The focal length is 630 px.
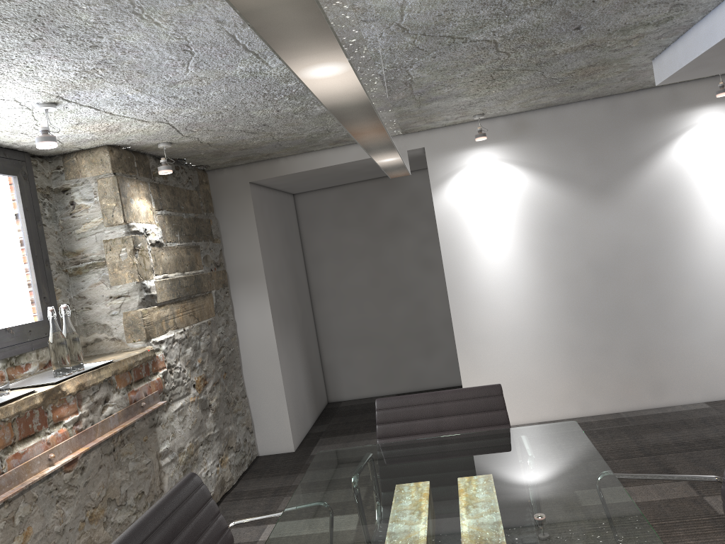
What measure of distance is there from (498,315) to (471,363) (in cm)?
39

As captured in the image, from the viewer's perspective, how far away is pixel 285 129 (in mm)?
3603

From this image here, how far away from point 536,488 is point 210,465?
2612mm

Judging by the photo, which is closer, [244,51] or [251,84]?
[244,51]

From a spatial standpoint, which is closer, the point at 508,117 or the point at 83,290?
the point at 83,290

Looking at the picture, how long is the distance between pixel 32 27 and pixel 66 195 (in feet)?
5.67

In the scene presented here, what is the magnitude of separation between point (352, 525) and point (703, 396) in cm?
354

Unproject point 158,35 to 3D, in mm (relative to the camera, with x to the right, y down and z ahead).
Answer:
(-625, -725, 1921)

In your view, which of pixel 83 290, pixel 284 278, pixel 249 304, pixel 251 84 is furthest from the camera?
pixel 284 278

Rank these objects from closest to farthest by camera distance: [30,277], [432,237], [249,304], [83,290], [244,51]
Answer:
[244,51] < [30,277] < [83,290] < [249,304] < [432,237]

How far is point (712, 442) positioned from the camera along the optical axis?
3.56 metres

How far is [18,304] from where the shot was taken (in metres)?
2.94

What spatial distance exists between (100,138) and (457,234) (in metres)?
2.39

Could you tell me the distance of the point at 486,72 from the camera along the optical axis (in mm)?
3046

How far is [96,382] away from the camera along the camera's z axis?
9.01 feet

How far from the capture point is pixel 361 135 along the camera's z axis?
4.12 ft

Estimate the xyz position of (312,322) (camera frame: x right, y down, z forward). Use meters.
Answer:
(-0.47, 0.47, 5.89)

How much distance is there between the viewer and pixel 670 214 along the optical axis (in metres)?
4.22

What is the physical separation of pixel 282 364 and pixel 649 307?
2.62 m

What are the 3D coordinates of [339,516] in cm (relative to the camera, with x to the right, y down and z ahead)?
(-6, 65, 168)

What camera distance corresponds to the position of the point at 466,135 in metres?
4.36

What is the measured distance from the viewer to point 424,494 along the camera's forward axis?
1732mm

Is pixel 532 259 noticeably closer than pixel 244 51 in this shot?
No
